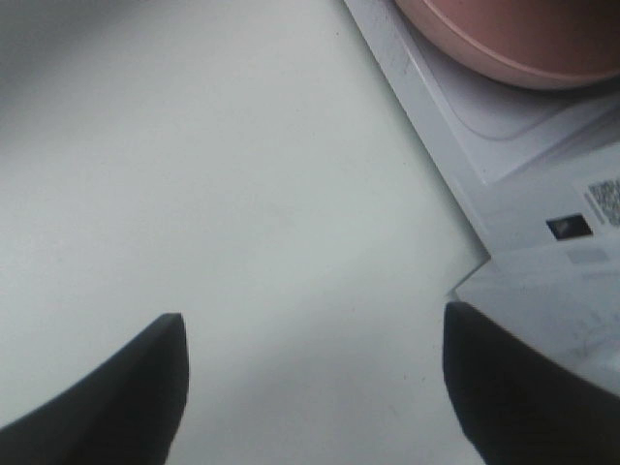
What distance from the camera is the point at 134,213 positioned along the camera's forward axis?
0.847 ft

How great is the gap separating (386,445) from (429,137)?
0.578 feet

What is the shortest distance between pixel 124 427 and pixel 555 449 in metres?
0.068

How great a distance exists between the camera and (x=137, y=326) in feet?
0.815

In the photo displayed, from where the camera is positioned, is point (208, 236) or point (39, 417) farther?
point (208, 236)

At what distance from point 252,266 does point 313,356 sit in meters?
0.060

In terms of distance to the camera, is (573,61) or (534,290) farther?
(573,61)

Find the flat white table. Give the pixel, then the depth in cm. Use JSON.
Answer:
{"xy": [241, 173], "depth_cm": 27.9}

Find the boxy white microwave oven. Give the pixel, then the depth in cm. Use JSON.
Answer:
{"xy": [455, 125], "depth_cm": 26.6}

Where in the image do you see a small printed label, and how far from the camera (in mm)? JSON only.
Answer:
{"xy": [604, 199], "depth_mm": 173}

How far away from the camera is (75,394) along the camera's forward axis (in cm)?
8.1

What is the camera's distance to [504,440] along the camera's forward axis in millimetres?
92

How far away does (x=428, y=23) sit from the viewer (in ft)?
0.782

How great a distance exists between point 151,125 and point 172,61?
0.040m

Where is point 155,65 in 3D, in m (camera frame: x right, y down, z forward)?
(-0.087, -0.085, 0.275)

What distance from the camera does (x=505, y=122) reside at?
0.277 m

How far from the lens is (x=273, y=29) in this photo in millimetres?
300

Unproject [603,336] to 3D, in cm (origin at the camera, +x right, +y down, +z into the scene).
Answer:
(12.0, 5.0, 20.1)

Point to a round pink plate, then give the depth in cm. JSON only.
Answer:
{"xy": [504, 40], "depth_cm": 27.0}

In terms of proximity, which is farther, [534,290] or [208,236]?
[208,236]

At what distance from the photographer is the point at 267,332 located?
266 millimetres
